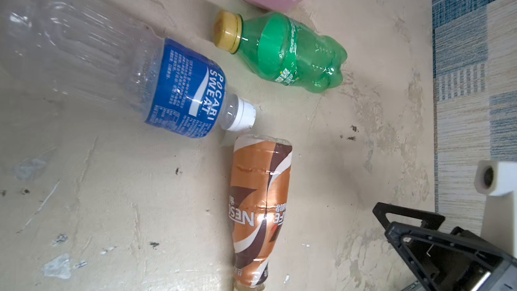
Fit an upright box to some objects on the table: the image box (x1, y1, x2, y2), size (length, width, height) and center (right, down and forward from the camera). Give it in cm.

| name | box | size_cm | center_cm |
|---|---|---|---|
| green plastic bottle | [213, 10, 347, 93] | [14.9, 5.2, 6.1] | [2.3, -8.5, 26.1] |

